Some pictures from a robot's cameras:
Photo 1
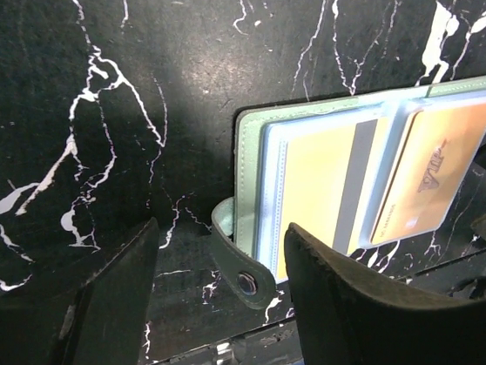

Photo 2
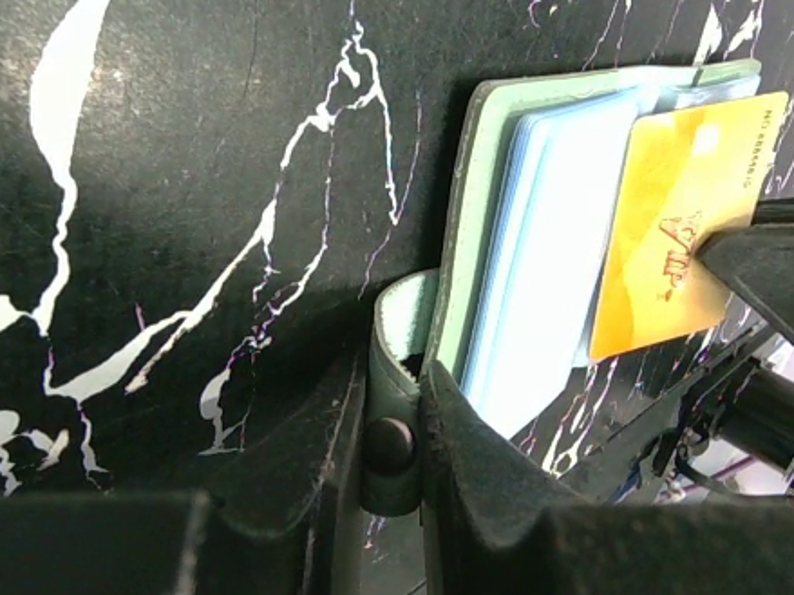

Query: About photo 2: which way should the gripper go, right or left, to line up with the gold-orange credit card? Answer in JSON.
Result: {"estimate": "right"}
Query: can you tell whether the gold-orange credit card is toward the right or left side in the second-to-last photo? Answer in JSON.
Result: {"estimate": "right"}
